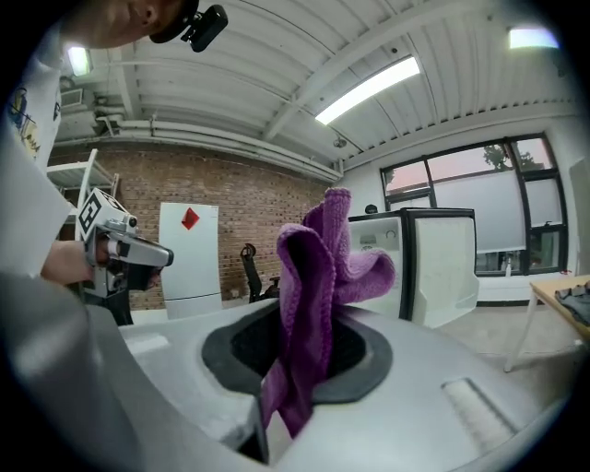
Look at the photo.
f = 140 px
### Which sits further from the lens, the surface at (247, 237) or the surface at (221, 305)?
The surface at (247, 237).

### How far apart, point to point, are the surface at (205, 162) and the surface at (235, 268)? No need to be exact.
Around 1.5 m.

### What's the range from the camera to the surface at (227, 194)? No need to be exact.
Around 1.7 m.

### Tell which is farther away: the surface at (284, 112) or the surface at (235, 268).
The surface at (235, 268).

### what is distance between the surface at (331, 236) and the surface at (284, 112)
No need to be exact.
Around 1.9 m.

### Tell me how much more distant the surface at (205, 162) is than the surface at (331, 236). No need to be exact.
Around 1.4 m.

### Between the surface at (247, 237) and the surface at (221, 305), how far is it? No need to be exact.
Around 1.0 m.

